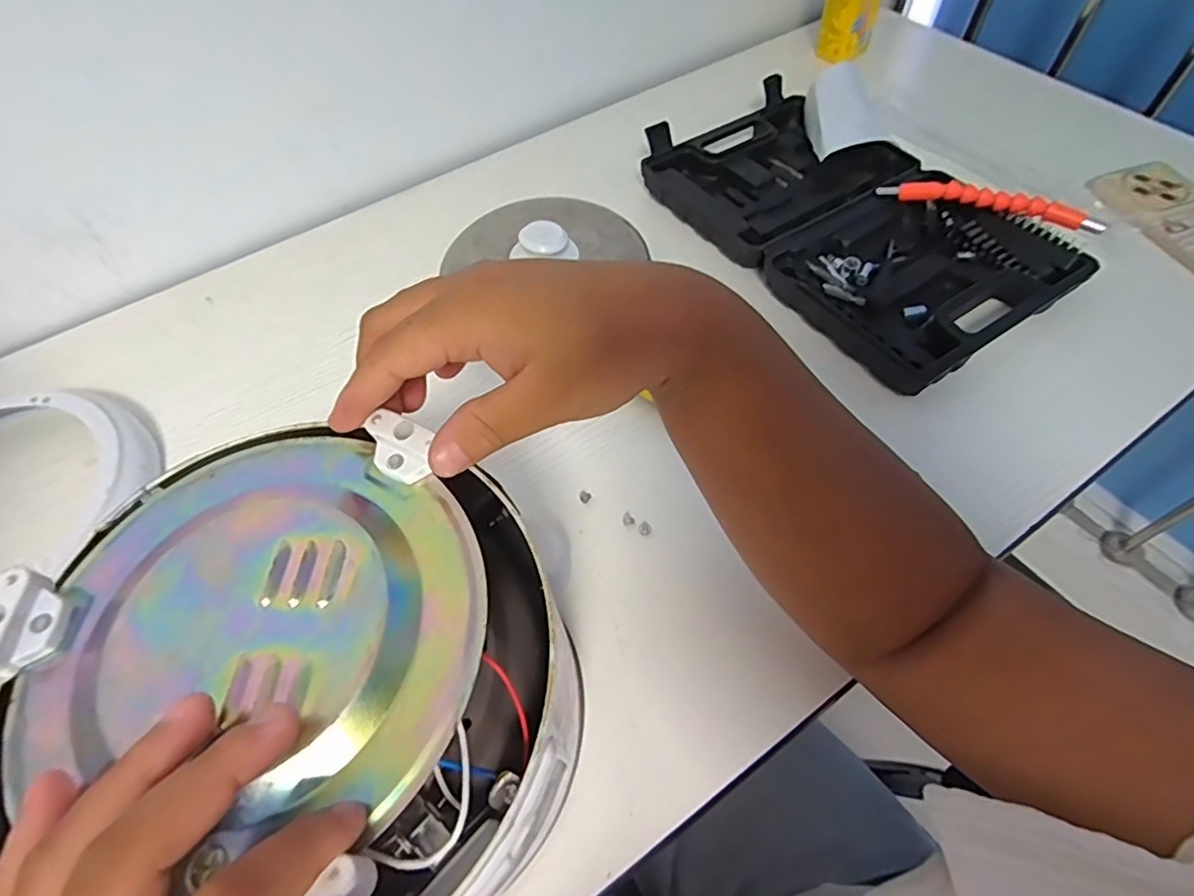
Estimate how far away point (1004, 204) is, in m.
0.491
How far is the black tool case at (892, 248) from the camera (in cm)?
53.4
